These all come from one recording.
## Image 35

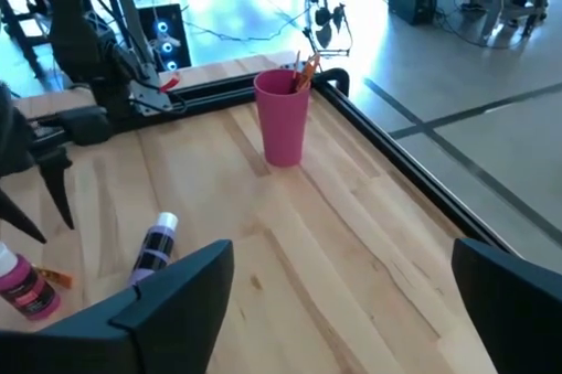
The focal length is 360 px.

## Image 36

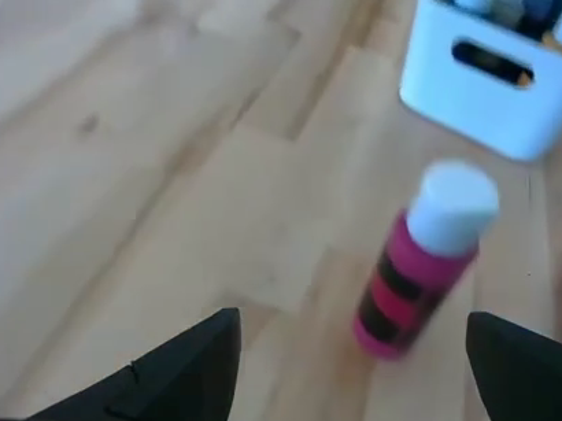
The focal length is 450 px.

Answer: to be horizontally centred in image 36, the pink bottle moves left.
